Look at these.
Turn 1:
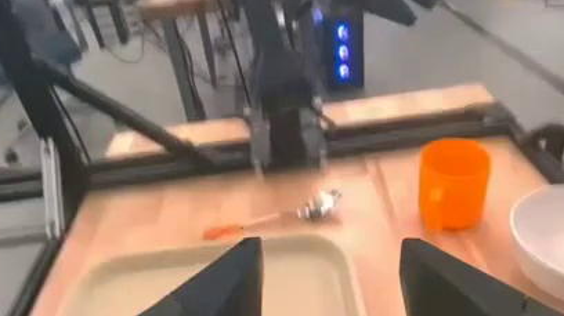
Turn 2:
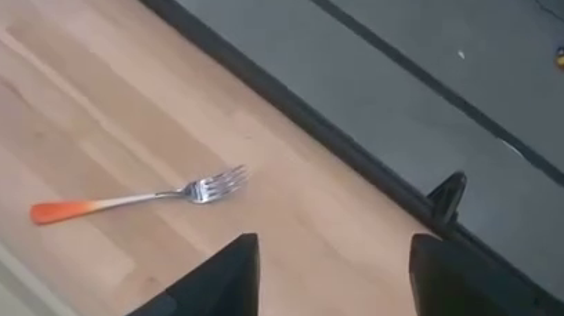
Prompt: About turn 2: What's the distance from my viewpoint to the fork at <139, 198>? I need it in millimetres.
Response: 441

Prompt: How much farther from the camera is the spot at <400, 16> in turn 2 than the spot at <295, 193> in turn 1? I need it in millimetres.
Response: 1514

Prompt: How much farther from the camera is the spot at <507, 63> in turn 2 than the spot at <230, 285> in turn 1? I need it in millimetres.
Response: 2171

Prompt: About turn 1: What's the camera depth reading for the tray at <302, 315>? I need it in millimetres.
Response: 496

